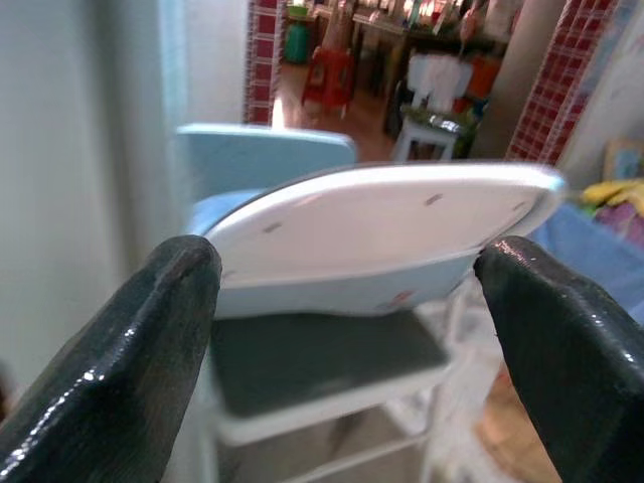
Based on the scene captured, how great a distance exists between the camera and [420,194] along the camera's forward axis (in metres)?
0.352

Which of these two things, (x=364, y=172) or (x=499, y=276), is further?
(x=364, y=172)

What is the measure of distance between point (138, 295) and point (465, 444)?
1050mm

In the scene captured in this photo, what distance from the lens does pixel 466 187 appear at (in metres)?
0.365

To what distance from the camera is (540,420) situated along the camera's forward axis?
0.078 metres

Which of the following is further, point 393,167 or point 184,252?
point 393,167

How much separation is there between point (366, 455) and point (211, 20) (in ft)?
3.035

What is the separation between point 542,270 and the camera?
0.081 meters

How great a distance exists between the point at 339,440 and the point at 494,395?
1.247 feet

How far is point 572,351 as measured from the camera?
6.8 cm

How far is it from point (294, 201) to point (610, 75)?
1251 millimetres

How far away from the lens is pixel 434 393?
2.419 feet

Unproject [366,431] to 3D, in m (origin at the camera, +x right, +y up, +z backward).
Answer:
(0.099, -0.441, -0.922)

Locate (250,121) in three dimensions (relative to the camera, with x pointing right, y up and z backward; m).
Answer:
(-0.179, 0.283, -0.998)

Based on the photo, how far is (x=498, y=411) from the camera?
0.947 m

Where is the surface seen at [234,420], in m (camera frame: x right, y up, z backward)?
(-0.112, -0.234, -0.517)

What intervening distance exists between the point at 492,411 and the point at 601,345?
1043 mm

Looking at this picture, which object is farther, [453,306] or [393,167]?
[453,306]

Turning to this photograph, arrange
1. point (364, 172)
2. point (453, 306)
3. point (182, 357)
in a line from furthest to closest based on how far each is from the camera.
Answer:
point (453, 306)
point (364, 172)
point (182, 357)

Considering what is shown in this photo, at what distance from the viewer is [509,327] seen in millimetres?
89

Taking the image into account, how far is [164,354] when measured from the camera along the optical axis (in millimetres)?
69

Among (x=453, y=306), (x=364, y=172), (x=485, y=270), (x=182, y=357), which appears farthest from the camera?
(x=453, y=306)

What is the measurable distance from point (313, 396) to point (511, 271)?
502mm
